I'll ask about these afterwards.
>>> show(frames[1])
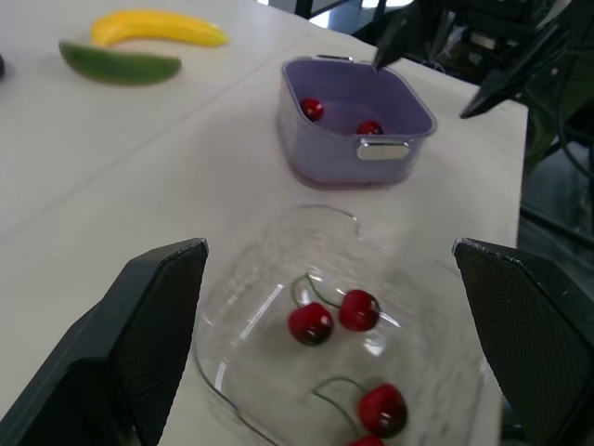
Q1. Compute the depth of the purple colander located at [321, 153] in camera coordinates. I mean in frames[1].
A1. 33.8 cm

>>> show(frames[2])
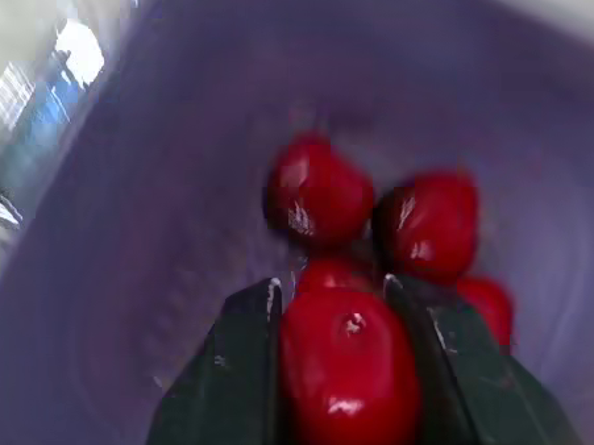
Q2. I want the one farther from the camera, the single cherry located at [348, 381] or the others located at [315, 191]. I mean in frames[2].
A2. the others

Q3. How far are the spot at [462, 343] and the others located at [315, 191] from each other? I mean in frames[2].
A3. 7.8 cm

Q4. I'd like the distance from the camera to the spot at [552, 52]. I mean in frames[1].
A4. 22.8 cm

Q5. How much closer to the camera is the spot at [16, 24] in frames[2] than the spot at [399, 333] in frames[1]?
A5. 10.1 cm

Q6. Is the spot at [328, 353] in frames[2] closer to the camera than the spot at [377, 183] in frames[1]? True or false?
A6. true

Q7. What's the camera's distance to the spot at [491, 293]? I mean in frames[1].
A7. 8.5 cm

